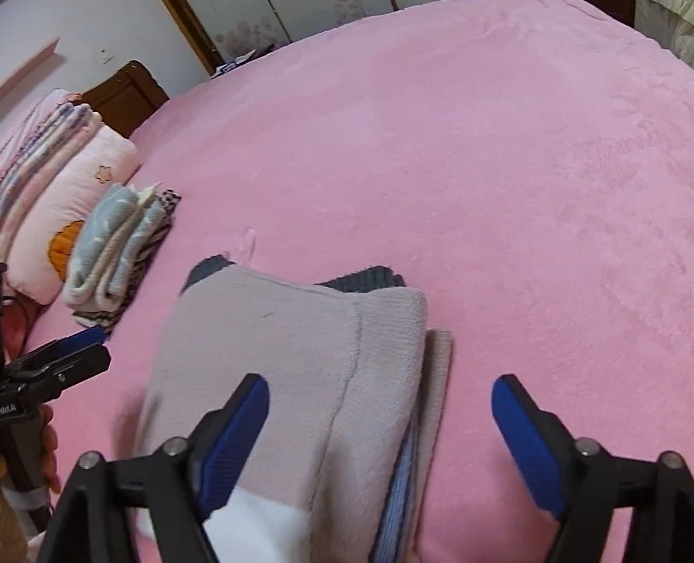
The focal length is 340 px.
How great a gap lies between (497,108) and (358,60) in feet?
1.42

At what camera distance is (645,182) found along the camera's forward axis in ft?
0.58

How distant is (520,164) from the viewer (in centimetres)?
24.5

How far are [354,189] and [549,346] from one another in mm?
228

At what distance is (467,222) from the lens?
0.24 metres

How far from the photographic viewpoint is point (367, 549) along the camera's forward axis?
4.72 inches

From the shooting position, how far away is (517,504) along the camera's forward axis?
0.408 ft

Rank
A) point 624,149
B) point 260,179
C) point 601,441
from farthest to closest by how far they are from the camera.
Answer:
point 260,179 > point 624,149 > point 601,441

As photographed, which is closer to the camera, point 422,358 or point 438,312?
point 422,358

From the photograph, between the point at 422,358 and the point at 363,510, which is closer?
the point at 363,510

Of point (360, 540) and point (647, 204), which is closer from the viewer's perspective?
point (360, 540)

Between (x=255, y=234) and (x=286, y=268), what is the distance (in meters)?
0.08

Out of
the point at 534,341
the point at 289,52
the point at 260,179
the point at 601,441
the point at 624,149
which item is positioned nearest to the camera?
the point at 601,441

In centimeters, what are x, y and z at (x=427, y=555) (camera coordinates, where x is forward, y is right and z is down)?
(12.9, 3.8, 14.6)

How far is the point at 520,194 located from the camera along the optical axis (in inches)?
8.96

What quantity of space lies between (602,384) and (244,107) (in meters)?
0.87

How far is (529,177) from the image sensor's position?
0.765 ft

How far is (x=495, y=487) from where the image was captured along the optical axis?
5.31 inches

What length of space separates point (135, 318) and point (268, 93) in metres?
0.62

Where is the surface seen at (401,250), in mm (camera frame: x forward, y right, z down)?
(248, 41, -24)

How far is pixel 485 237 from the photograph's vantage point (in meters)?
0.22

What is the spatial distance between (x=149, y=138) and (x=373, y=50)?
1.02 meters

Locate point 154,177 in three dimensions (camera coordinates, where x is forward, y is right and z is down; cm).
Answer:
(72.2, -49.8, -26.3)
